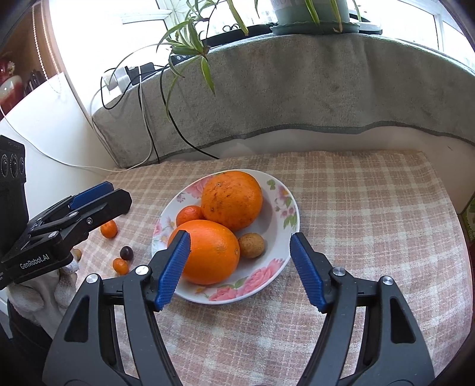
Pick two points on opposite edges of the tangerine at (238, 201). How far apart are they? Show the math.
Actual span: about 7.0 cm
Edge pixels: (204, 186), (260, 211)
Span in pixels = sqrt((260 - 204)^2 + (211 - 186)^2) = 61 px
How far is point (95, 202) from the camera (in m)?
0.102
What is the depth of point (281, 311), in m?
0.143
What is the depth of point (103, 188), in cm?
16.9
